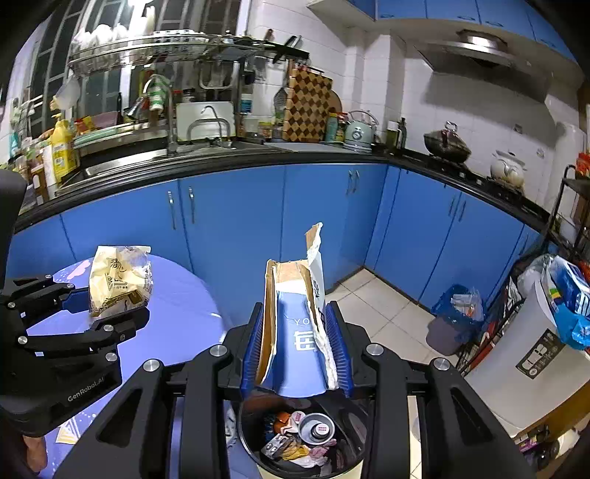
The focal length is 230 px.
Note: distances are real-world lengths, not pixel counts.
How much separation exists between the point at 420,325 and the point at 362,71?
177.1 centimetres

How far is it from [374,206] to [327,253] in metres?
0.410

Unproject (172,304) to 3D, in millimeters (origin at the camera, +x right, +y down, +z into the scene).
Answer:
(-221, 97, 358)

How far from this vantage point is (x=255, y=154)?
26.21 inches

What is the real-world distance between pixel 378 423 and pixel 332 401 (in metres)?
0.467

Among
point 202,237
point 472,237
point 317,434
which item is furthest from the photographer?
point 472,237

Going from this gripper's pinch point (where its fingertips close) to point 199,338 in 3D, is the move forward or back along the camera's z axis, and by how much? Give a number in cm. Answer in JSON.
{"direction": "forward", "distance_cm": 17.7}

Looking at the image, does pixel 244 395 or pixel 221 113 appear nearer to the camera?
pixel 244 395

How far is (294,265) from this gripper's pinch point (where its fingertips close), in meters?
0.029

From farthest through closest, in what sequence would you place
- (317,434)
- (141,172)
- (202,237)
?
1. (202,237)
2. (141,172)
3. (317,434)

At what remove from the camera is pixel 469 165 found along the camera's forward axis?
112.2 cm

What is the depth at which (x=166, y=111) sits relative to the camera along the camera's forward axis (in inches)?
28.93

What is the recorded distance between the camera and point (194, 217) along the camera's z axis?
0.629 m

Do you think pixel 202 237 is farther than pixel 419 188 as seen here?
No

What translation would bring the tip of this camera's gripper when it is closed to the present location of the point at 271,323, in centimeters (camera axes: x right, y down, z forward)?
(-1.2, -0.2, -2.6)

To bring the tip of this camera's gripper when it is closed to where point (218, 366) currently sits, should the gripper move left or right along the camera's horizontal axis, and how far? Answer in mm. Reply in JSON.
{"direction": "left", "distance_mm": 28}

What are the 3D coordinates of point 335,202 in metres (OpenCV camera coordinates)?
(0.183, -0.211, 0.987)

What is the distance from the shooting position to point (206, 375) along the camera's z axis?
0.207 feet

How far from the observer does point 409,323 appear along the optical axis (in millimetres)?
1111

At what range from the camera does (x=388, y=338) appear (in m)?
1.025

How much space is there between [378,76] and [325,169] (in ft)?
3.530

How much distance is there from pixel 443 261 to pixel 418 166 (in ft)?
1.702

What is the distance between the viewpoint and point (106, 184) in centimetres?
41.6

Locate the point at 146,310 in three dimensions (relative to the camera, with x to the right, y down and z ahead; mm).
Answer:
(-110, 45, 139)

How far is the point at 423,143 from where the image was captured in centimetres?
135.6

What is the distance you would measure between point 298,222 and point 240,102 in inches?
27.99

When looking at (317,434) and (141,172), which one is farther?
(141,172)
